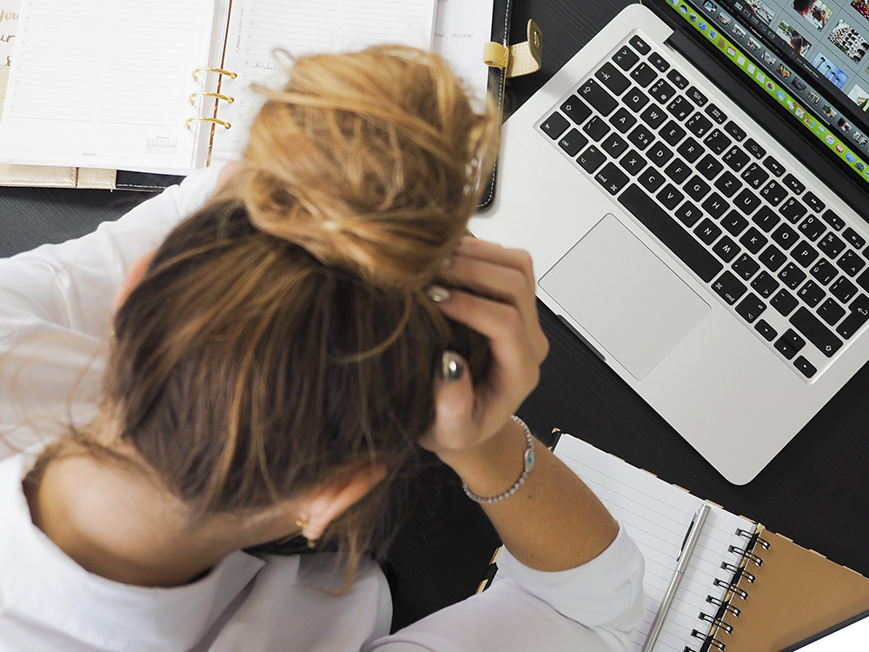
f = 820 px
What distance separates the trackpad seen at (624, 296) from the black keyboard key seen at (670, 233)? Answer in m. The distance separating the trackpad seen at (624, 296) and the black keyboard key seen at (670, 233) is roughly 0.058 m.
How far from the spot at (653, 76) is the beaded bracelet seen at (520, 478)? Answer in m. In the real scene, the beaded bracelet seen at (520, 478) and the spot at (653, 76) are separated by 0.319 m, point to point.
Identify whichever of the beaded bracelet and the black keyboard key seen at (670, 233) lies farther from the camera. Of the beaded bracelet and the black keyboard key seen at (670, 233), the more distant from the viewpoint is the black keyboard key.
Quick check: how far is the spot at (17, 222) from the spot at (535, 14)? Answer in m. The distance of the spot at (17, 222) from the spot at (535, 14) is about 0.432 m.
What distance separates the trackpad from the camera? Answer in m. The camera is separated from the trackpad by 0.608 m.
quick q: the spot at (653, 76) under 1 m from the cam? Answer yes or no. Yes.
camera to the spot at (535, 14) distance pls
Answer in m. The z-distance from the camera to the spot at (535, 14) is 0.651 m.
